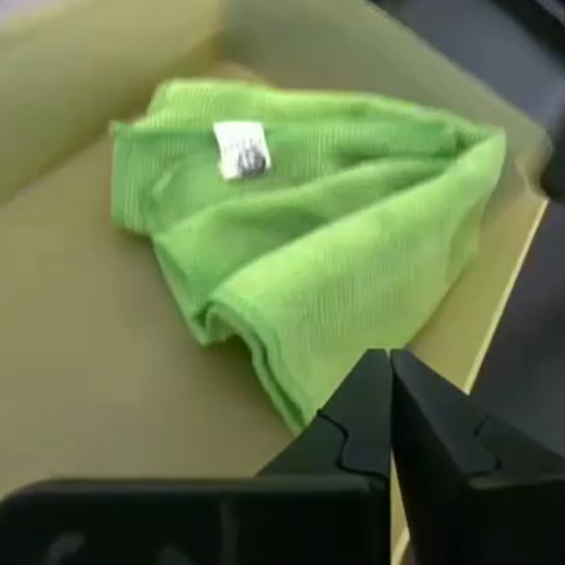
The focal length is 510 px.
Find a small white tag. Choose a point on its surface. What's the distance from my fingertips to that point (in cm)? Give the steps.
Where the fingertips would meet: at (390, 376), depth: about 11.0 cm
Small white tag: at (242, 149), depth: about 22.2 cm
Ahead = object depth - fingertip depth = 22.2 - 11.0 = 11.2 cm
Right of the fingertips: about -5.4 cm
Down from the fingertips: about -7.9 cm
Straight-line distance = sqrt(ahead^2 + right^2 + down^2) = sqrt(11.2^2 + (-5.4)^2 + (-7.9)^2) = 14.7 cm
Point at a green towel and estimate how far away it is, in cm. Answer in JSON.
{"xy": [309, 212], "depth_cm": 21.2}
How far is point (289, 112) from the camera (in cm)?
23.1
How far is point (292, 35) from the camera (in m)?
0.258
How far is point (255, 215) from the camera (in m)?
0.211
